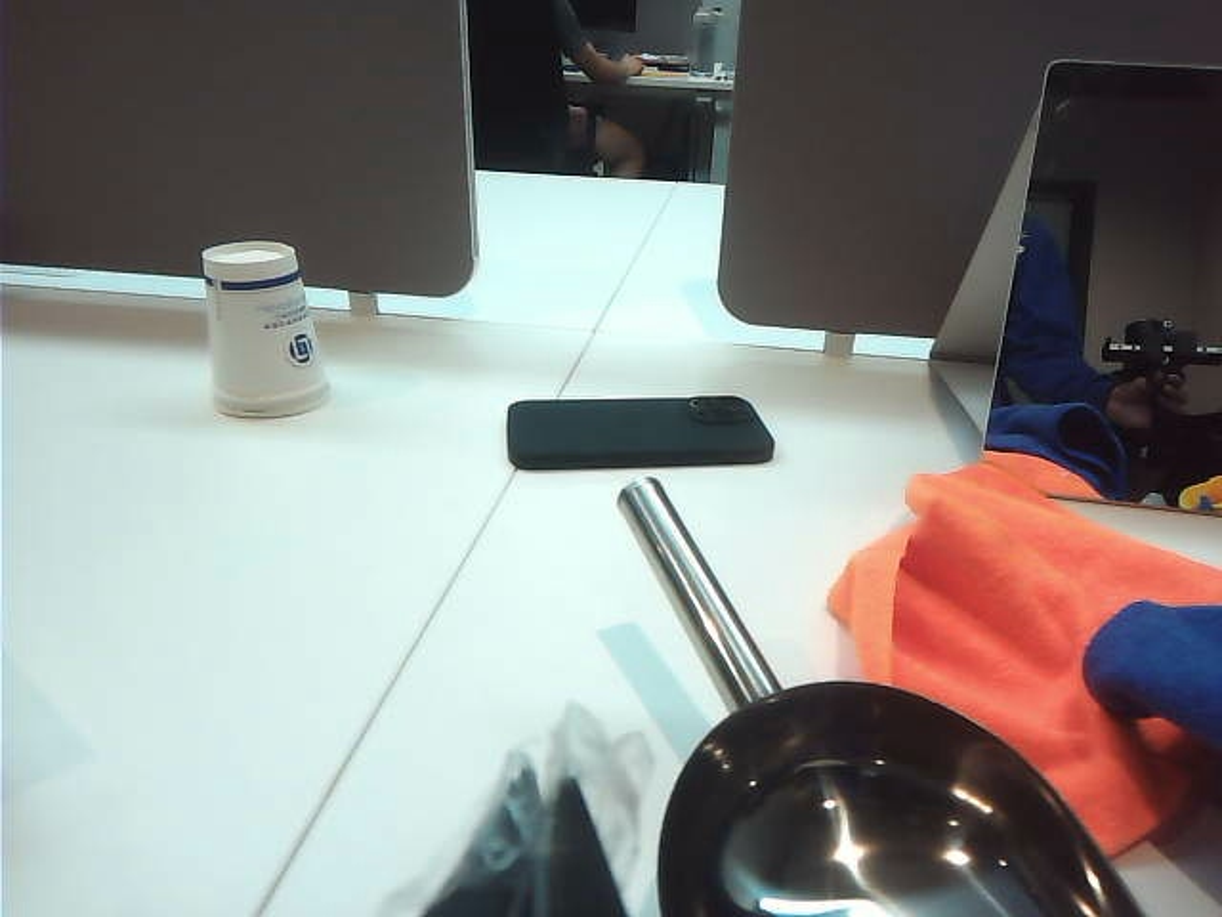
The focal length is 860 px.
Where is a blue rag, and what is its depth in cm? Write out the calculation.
Position in the image: (1066, 434)
Opposite edges: (995, 409), (1128, 463)
Size in the image = √((1128 - 995)² + (463 - 409)²) = 144 px
True size ≈ 7.8 cm
Depth = focal length · true size / size in the image = 860 · 7.8 / 144 = 46.6 cm
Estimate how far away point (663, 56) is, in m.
3.712
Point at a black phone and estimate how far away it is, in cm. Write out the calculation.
Position in the image: (707, 428)
Opposite edges: (508, 435), (766, 429)
Size in the image = √((766 - 508)² + (435 - 429)²) = 258 px
True size ≈ 16.0 cm
Depth = focal length · true size / size in the image = 860 · 16.0 / 258 = 53.3 cm
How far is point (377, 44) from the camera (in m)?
0.631
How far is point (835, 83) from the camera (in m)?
0.601
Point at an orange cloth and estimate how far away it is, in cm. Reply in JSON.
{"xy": [974, 610], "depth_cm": 36.1}
